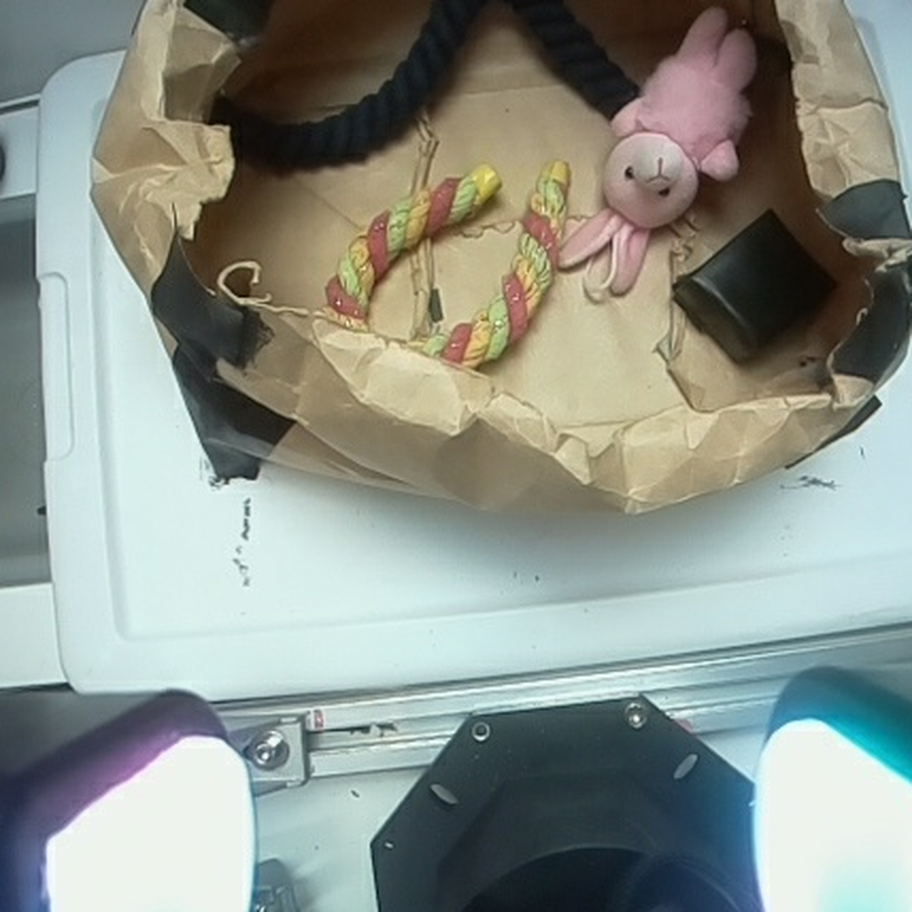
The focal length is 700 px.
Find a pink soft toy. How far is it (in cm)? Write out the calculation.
Position in the image: (677, 134)
Opposite edges: (575, 264), (754, 51)
Size in the image = sqrt((754 - 575)^2 + (264 - 51)^2) = 278 px
Physical size ≈ 10.3 cm
Depth = focal length * physical size / size in the image = 700 * 10.3 / 278 = 25.9 cm
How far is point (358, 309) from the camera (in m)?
0.286
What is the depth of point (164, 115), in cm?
20.4
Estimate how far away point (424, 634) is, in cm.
29.1
